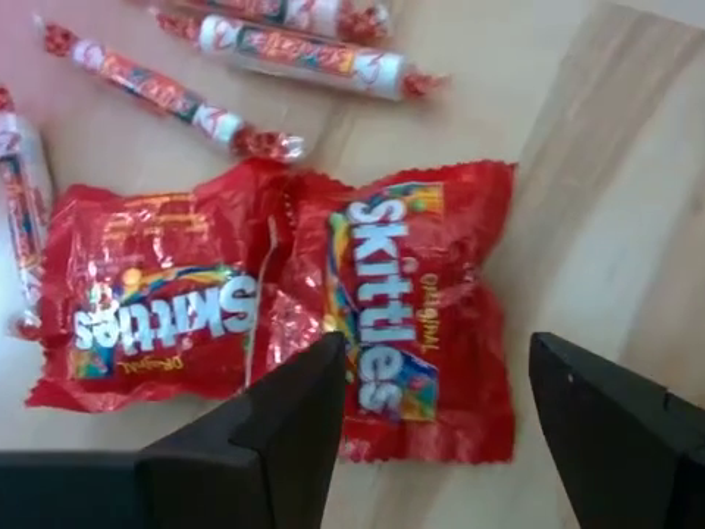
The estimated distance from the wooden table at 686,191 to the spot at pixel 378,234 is 3.2 inches.
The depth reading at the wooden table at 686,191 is 4.6 inches.
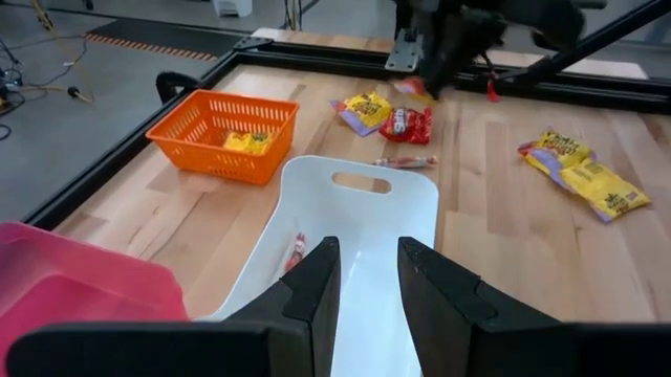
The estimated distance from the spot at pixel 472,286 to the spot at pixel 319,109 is 19.0 inches.
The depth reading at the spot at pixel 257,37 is 26.7 inches.
